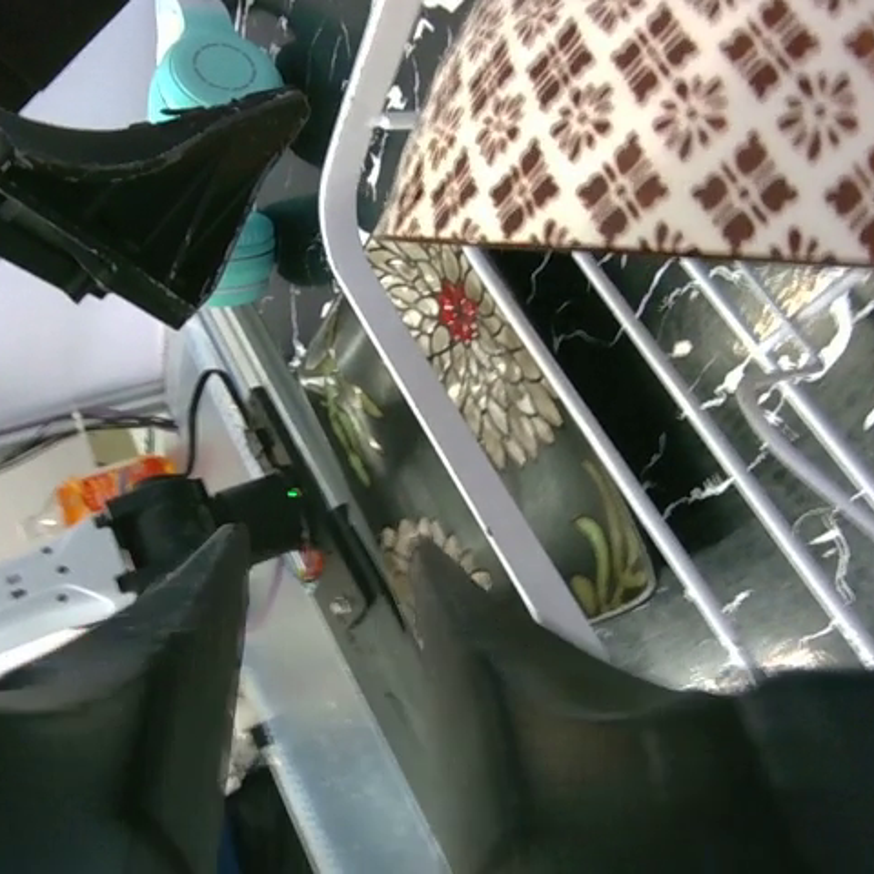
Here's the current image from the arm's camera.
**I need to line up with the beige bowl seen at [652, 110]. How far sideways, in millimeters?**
right: 40

